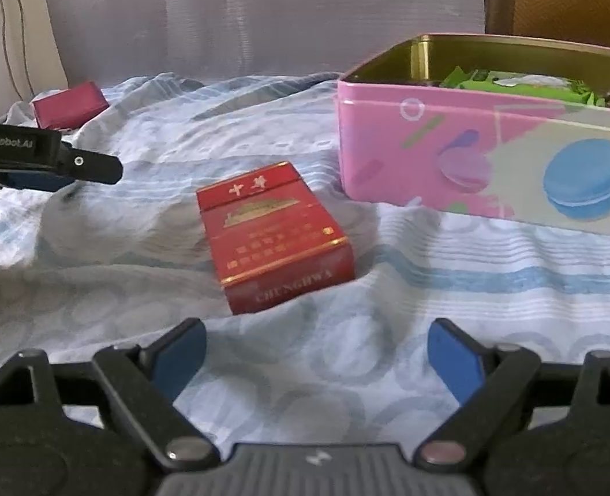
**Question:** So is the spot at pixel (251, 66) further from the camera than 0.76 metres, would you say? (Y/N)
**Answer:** N

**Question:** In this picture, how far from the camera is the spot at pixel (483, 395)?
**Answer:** Roughly 0.072 metres

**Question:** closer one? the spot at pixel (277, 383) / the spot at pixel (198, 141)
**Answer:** The spot at pixel (277, 383)

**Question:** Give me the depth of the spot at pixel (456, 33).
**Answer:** Roughly 0.420 metres

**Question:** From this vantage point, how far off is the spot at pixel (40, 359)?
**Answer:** Roughly 0.078 metres

